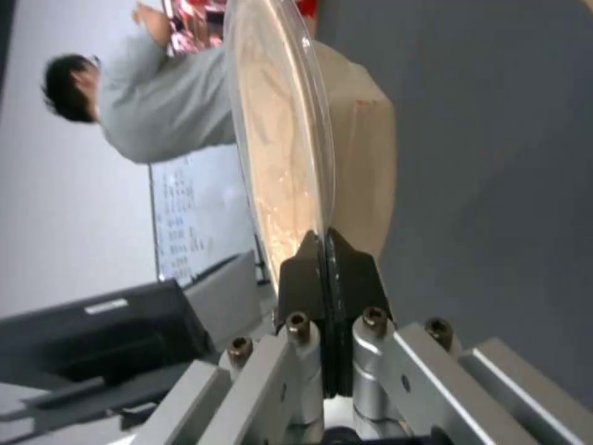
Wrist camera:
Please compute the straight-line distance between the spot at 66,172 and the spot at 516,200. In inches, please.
~142.4 in
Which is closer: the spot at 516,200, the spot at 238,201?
the spot at 516,200
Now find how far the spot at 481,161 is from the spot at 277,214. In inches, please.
~8.8 in
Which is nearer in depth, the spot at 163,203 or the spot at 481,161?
the spot at 481,161
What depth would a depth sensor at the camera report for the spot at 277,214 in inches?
~8.0 in
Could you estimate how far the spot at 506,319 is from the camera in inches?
~11.6 in
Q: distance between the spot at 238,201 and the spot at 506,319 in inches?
~115.3 in
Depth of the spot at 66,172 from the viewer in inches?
~114.3 in
